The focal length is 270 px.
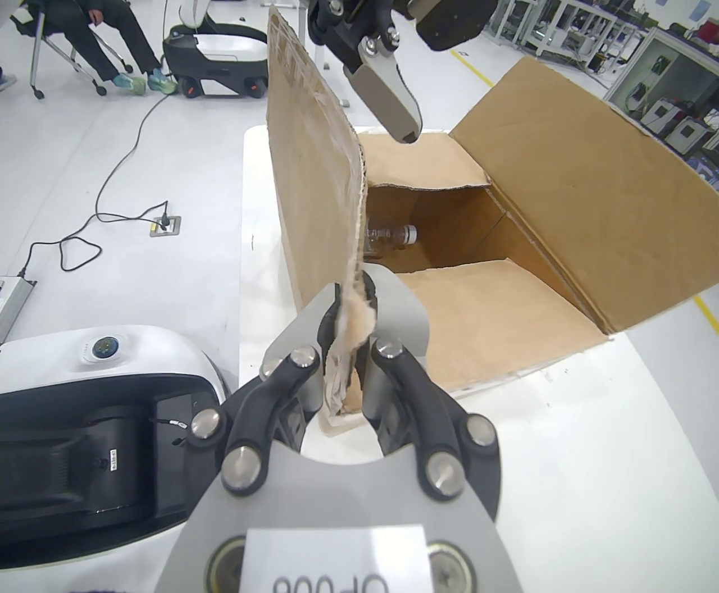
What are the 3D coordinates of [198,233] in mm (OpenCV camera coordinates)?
(-643, -243, 1149)

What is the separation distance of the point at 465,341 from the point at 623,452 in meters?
0.340

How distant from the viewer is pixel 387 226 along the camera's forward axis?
0.389m

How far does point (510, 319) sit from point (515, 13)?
18.409ft

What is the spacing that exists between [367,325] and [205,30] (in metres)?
2.452

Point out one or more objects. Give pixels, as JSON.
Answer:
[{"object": "clear bottle", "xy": [392, 237]}]

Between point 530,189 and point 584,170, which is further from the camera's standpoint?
point 530,189

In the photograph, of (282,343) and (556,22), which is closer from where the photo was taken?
(282,343)

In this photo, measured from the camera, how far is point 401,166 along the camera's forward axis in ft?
0.944

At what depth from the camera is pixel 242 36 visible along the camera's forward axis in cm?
165.9

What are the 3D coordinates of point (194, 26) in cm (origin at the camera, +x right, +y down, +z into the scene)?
(-95.9, -166.6, 155.3)

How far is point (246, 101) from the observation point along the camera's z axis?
1.810 meters

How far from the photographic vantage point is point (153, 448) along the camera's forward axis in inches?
22.46

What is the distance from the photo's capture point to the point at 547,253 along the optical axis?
252 millimetres

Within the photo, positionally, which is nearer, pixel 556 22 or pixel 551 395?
pixel 551 395

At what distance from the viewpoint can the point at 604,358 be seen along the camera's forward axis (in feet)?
1.248

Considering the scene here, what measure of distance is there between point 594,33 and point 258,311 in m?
5.559

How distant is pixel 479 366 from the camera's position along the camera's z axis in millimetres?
184
